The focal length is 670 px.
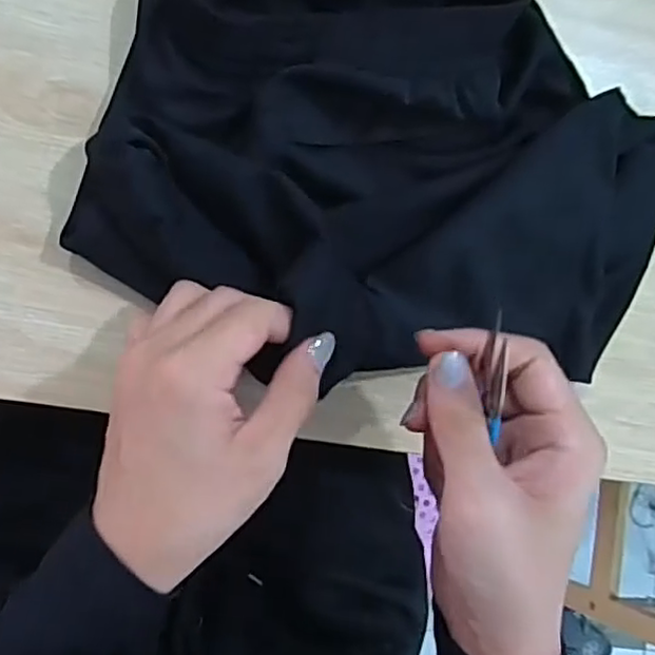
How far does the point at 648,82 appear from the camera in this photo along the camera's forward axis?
45.2 centimetres

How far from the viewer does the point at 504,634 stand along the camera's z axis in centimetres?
30.2

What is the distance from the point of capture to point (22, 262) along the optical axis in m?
0.36

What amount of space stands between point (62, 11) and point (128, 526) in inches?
11.06

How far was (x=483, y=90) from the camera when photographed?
1.254ft

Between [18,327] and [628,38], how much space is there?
1.370 ft

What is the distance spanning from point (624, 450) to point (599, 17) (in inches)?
11.00

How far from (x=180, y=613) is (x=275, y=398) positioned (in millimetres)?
200

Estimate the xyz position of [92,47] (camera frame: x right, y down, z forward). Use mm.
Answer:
(-133, -158, 367)

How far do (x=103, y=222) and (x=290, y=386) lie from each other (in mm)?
132

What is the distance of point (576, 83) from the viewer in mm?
428

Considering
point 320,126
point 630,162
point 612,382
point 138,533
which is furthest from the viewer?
point 612,382

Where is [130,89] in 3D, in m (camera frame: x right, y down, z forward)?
(-0.108, -0.130, 0.356)

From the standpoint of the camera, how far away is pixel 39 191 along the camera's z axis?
36.2 cm

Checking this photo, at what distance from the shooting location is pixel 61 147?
1.193ft

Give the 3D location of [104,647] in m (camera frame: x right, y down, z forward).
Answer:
(-0.129, 0.185, 0.386)

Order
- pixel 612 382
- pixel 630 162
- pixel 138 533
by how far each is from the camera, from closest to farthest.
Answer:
pixel 138 533 < pixel 630 162 < pixel 612 382

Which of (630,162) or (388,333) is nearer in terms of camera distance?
(388,333)

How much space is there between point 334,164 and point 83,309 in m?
0.16

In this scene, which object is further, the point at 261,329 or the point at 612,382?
the point at 612,382

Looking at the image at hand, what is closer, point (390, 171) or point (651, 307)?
point (390, 171)

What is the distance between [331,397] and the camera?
1.382 ft

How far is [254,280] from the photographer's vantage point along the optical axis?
350 mm
